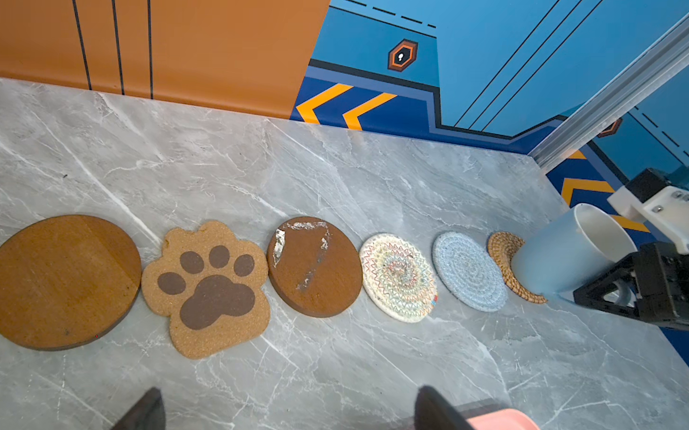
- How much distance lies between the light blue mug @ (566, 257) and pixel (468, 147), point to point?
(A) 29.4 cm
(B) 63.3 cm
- A
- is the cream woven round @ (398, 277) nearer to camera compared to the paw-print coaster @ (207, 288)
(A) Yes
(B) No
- B
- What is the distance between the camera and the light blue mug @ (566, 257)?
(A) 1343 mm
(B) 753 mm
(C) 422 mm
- C
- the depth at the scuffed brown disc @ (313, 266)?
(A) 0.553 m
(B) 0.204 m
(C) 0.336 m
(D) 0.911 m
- C
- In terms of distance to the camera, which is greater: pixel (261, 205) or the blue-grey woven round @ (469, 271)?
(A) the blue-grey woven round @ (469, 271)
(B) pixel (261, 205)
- A
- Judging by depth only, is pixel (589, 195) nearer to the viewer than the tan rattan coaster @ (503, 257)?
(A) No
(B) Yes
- A
